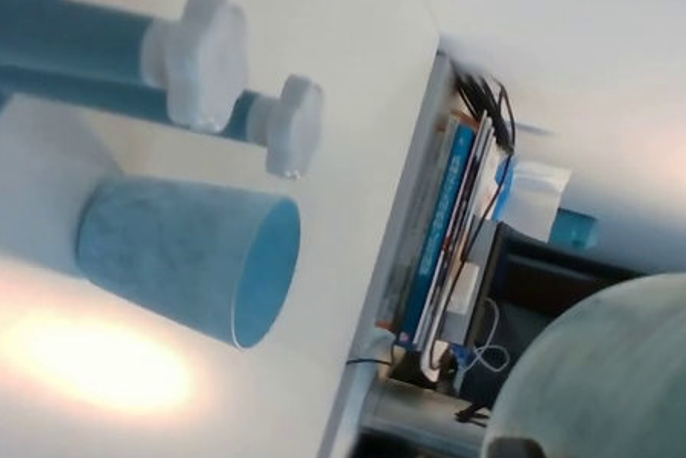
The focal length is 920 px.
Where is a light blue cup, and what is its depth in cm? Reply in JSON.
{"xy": [199, 253], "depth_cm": 30.2}
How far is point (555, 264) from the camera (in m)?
0.95
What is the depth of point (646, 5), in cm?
48.8
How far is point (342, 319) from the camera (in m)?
0.59
